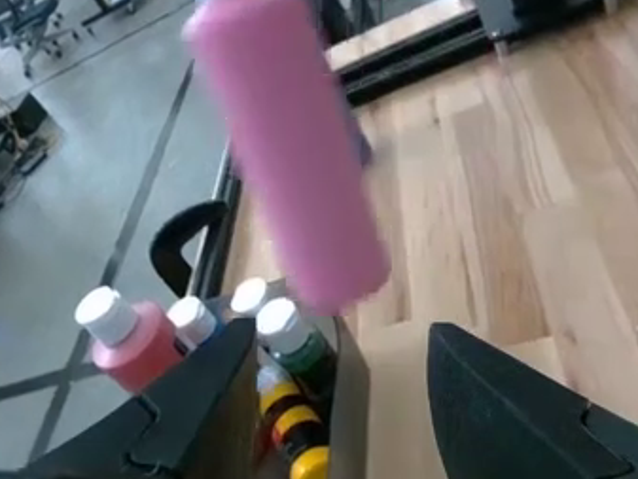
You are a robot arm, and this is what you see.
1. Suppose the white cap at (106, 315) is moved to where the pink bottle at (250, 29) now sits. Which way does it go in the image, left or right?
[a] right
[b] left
a
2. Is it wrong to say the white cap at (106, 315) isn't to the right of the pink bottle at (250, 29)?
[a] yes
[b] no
b
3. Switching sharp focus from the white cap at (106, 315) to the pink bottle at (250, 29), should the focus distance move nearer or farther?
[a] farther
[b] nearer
b
